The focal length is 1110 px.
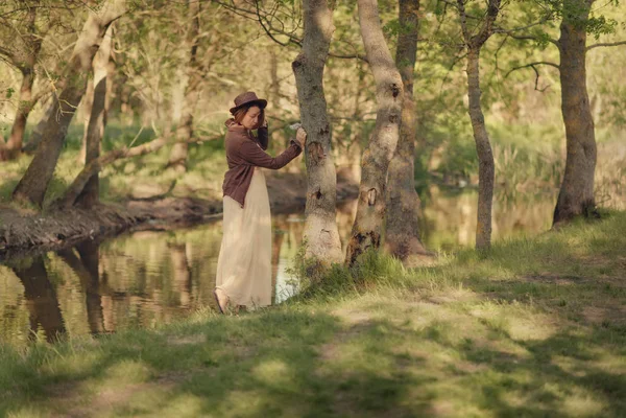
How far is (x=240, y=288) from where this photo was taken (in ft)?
37.4

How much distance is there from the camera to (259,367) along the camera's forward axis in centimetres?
773

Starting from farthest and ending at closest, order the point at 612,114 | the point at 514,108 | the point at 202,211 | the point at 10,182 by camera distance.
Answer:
the point at 514,108, the point at 612,114, the point at 202,211, the point at 10,182

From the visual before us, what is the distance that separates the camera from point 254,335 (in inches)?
343

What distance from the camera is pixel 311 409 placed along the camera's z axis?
22.9 feet

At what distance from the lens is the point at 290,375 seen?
24.7 ft

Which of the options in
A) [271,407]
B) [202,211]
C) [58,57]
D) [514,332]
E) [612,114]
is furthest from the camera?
[612,114]

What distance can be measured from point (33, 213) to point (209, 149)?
12163 mm

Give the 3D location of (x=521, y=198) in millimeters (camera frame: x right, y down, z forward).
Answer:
(6735, -354, 35781)

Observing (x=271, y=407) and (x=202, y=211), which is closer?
(x=271, y=407)

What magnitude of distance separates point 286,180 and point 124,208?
30.8 ft

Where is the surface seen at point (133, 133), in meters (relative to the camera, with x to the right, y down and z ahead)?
(-6.09, -2.56, 37.44)

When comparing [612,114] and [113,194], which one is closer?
[113,194]

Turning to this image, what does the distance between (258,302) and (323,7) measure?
3.36 meters

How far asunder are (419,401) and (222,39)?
78.6 ft

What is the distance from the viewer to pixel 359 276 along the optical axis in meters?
11.4

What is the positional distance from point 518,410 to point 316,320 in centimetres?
268

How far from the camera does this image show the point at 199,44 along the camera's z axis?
29844 mm

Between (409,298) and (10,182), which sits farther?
(10,182)

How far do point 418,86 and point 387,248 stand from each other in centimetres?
1539

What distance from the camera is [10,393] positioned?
753cm

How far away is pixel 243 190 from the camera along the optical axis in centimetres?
1129

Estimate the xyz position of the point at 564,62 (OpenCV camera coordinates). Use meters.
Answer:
(4.28, -2.49, 18.78)
